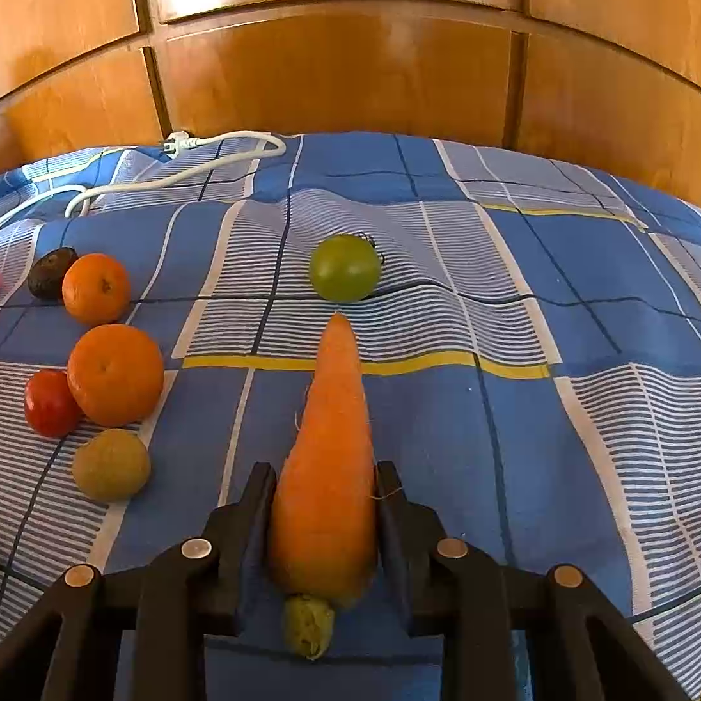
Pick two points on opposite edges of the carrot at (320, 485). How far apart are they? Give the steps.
True size: about 2.7 cm
Edges: (276, 487), (375, 484)
Size in pixels = sqrt((375 - 276)^2 + (487 - 484)^2) = 99 px
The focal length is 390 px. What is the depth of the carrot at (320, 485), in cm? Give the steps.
Depth = focal length * true size / size in pixels = 390 * 2.7 / 99 = 10.6 cm
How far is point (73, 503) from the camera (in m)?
0.119
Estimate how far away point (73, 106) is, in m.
0.327
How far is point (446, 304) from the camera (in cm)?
18.0
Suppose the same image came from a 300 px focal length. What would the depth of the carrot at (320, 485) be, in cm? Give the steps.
Depth = focal length * true size / size in pixels = 300 * 2.7 / 99 = 8.2 cm
